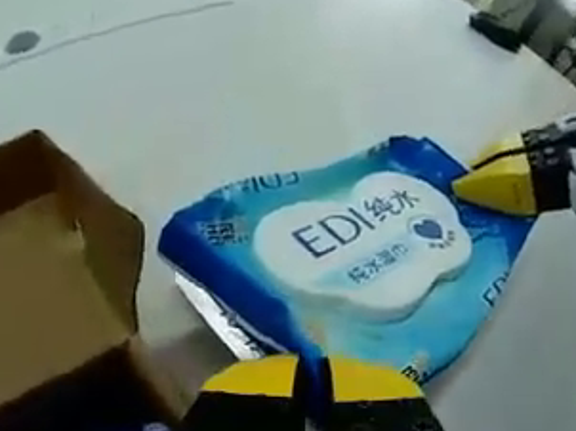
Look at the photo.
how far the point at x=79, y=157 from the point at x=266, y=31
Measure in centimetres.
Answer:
24.3
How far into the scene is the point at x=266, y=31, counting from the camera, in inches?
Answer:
15.6
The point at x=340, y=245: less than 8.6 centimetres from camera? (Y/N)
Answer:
N
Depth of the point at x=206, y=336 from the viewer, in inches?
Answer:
8.3
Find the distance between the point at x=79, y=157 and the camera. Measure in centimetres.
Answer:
25.9
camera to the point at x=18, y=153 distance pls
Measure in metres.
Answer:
0.197
